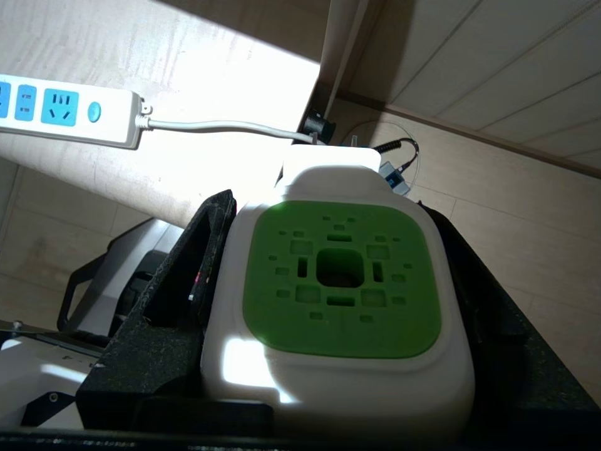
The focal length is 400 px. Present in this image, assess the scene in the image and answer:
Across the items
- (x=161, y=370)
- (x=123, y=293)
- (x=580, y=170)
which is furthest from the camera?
(x=580, y=170)

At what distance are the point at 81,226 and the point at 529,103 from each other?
3.764 ft

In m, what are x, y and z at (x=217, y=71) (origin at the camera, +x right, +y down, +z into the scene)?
(-0.084, -0.155, 0.412)

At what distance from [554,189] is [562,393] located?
1.276 metres

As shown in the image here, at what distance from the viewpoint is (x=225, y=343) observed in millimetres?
71

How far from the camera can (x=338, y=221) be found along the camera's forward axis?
8.6cm

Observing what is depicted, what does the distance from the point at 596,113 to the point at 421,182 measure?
18.04 inches

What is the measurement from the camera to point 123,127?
392 millimetres

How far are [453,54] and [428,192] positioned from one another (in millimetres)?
494

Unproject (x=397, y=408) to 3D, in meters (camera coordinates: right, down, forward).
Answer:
(0.016, 0.030, 0.066)

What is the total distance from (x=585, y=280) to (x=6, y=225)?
164.2 cm

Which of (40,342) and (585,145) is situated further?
(585,145)

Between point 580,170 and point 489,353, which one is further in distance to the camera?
point 580,170

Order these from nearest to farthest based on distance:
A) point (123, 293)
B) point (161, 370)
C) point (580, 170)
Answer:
point (161, 370) → point (123, 293) → point (580, 170)

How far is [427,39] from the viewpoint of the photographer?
28.09 inches

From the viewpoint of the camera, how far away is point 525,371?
71 millimetres

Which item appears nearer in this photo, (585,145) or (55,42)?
(55,42)

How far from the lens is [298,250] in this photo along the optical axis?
3.23 inches

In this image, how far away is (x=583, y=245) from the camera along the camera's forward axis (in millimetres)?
1147

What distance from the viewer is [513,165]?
115.7 cm

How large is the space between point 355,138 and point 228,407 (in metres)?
1.060

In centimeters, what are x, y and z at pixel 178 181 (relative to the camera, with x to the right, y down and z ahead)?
(-12.3, -4.4, 40.9)

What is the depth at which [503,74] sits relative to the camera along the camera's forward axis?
0.744 m
